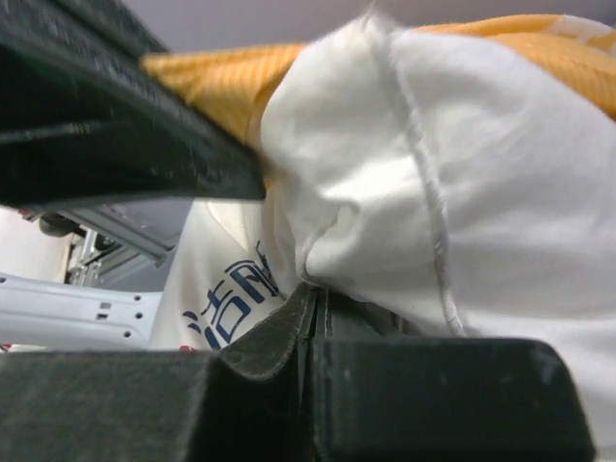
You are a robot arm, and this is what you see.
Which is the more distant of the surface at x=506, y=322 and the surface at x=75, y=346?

The surface at x=75, y=346

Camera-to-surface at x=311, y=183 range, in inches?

3.9 inches

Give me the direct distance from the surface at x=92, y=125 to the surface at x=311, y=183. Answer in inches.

2.2 inches

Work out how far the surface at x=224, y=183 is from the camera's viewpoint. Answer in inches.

4.3 inches

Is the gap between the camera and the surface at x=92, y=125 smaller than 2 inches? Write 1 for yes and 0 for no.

0

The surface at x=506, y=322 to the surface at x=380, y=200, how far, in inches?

1.8 inches

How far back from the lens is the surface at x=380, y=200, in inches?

3.6 inches

